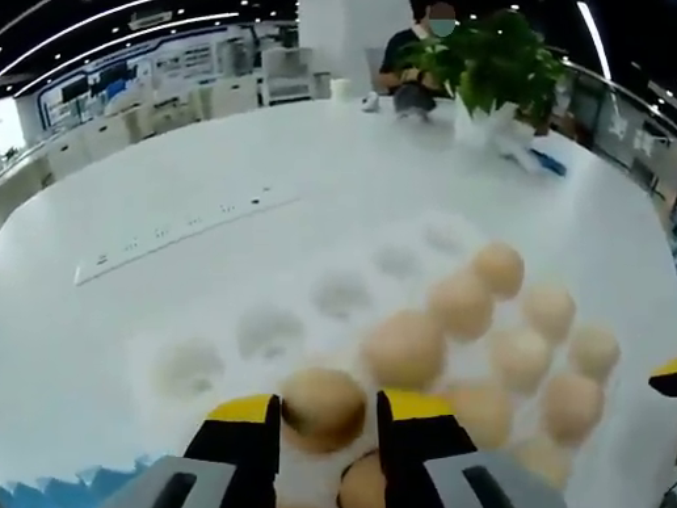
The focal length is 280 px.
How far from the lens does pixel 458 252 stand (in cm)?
20.8

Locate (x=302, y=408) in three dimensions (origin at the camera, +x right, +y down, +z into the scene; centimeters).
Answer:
(-1.4, 6.4, 10.1)

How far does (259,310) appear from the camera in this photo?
16.2 centimetres

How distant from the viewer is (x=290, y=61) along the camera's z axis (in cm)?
227.2

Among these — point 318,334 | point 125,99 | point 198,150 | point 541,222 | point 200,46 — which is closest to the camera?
point 318,334

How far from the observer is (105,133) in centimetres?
152.3

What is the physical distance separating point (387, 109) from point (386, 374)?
840 millimetres

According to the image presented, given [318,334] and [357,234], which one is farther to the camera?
[357,234]

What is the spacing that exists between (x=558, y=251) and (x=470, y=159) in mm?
274

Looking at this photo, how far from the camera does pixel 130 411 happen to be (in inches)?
4.98

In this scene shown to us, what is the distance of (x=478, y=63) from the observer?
361 mm

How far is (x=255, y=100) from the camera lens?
2.190 metres

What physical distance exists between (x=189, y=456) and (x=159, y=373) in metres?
0.087

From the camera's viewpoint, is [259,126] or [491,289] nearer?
[491,289]

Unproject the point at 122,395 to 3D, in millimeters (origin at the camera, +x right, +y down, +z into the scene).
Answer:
(-151, 100, 134)

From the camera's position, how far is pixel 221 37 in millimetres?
3978

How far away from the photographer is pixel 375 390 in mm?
124

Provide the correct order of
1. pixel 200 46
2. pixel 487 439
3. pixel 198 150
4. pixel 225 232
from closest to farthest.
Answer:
pixel 487 439 → pixel 225 232 → pixel 198 150 → pixel 200 46

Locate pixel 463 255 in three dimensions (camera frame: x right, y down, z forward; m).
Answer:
(0.099, 0.000, 0.205)

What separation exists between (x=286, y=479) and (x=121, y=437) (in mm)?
125

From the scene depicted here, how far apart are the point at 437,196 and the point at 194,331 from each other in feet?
1.057

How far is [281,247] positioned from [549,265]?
297mm

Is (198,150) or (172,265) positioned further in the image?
(198,150)
